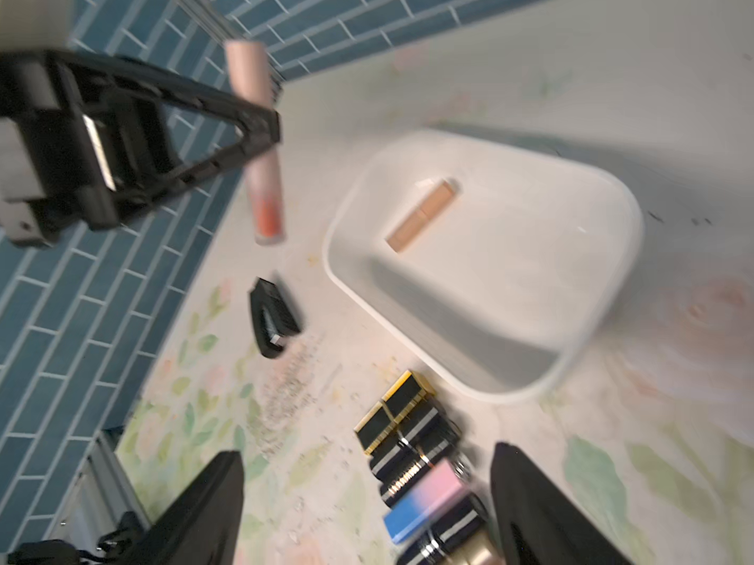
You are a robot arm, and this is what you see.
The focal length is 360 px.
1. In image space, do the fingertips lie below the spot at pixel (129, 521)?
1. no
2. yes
1
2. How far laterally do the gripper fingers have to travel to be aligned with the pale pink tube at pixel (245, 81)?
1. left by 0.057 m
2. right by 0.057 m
1
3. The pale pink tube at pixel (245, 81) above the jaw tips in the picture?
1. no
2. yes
2
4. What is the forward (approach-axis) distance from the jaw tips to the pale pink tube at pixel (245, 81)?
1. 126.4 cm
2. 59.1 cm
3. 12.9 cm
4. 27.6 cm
3
